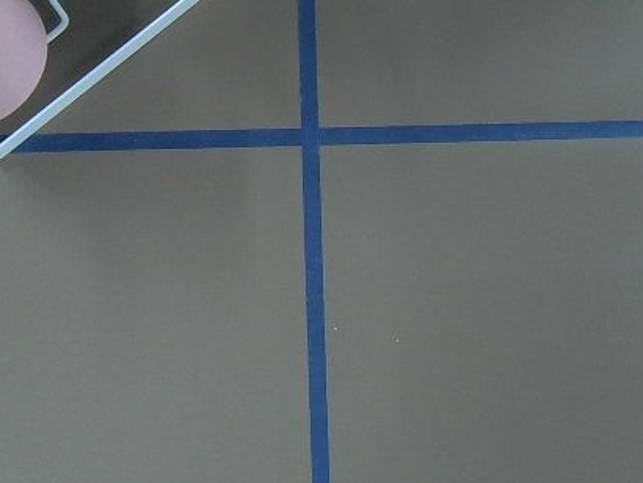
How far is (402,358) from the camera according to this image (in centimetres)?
40.9

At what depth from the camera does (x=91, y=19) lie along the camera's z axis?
1.350ft

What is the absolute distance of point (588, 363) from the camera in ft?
1.343

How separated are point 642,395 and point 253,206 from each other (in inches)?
9.73

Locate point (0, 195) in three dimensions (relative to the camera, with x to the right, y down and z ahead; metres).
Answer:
(-0.175, -0.025, 0.409)

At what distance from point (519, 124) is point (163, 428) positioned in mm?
263

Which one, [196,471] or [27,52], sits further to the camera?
[196,471]

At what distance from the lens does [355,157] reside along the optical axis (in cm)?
41.1

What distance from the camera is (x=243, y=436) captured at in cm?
40.7

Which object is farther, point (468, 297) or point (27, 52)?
point (468, 297)

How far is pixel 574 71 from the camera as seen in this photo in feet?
1.355

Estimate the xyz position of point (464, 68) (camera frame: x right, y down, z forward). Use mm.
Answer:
(82, -99, 413)

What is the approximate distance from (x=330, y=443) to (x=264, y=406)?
0.042 m

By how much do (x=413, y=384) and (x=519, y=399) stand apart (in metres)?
0.062

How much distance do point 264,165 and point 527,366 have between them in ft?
0.615

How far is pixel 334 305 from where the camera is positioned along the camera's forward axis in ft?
1.343

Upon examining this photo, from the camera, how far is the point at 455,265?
1.346ft

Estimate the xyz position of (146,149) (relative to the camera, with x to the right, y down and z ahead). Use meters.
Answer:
(-0.096, -0.051, 0.411)

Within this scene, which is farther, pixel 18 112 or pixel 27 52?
pixel 18 112

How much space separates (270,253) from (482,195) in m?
0.124

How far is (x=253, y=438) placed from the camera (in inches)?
16.04
